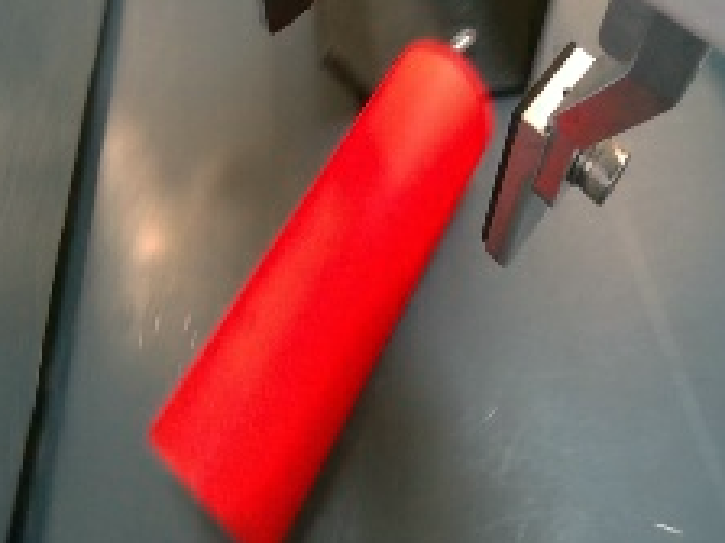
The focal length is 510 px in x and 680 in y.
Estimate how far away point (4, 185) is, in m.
0.21
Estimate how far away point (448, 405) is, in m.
0.19
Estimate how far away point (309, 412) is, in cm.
15.5
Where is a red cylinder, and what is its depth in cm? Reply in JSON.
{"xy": [254, 421], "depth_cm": 14.8}
